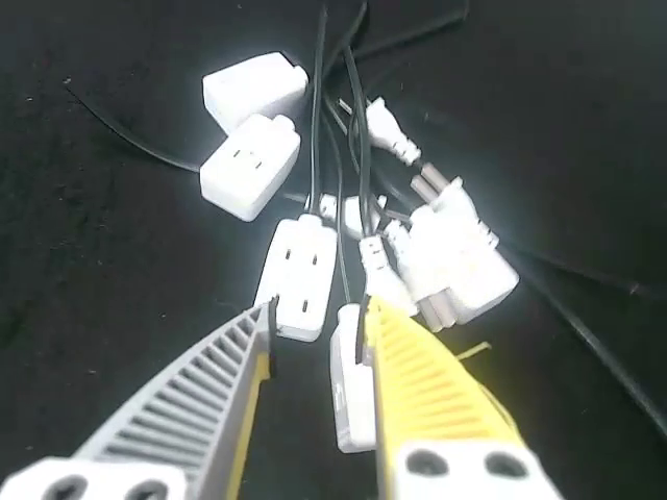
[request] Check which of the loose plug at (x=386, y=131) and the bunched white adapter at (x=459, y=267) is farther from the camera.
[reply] The farther one is the loose plug.
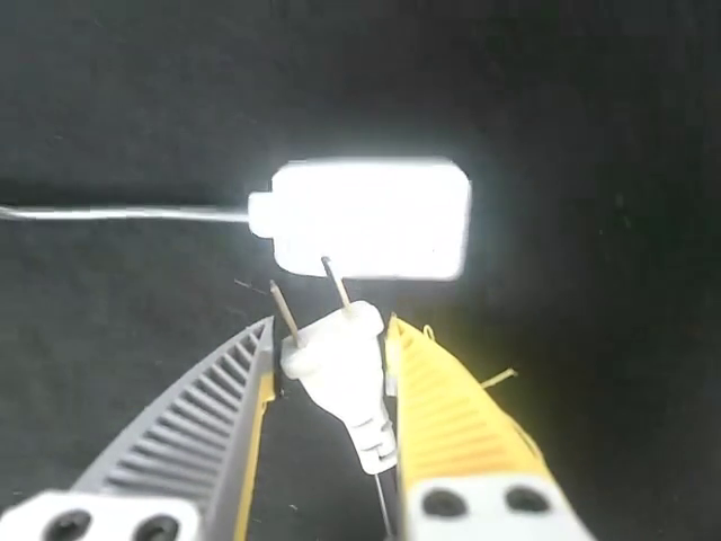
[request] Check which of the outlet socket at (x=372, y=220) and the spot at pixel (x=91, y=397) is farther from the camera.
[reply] The farther one is the spot at pixel (x=91, y=397).
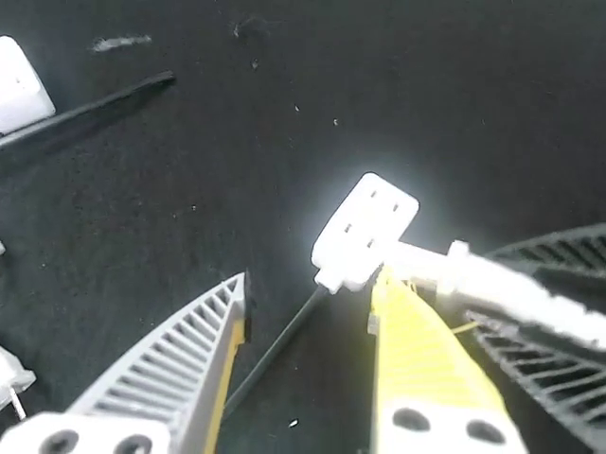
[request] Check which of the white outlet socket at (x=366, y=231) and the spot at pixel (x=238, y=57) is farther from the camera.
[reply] The farther one is the spot at pixel (x=238, y=57).
